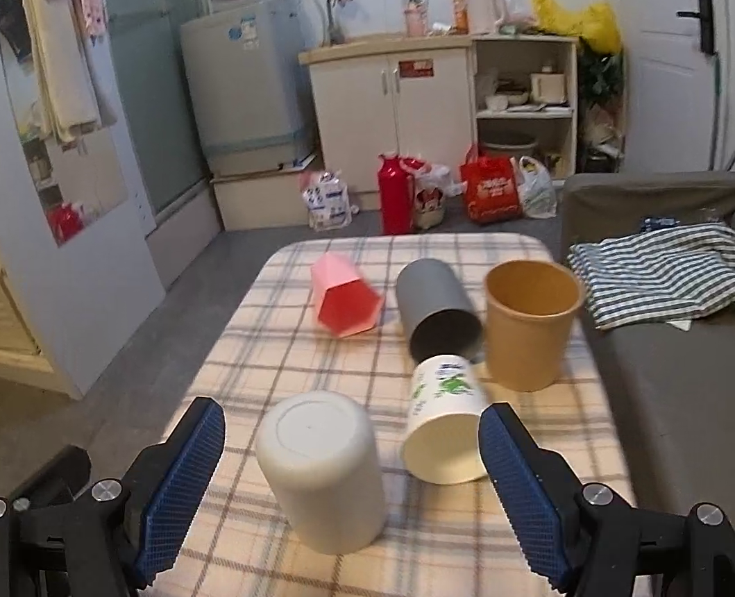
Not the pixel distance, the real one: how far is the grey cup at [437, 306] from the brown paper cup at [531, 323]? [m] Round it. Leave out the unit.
0.09

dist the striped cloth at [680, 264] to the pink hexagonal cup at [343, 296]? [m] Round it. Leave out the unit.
0.77

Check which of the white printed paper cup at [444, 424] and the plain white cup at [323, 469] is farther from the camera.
white printed paper cup

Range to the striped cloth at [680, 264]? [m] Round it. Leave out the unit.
0.74

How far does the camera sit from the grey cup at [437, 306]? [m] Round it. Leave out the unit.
0.36

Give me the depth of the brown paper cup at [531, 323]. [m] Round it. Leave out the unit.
0.31

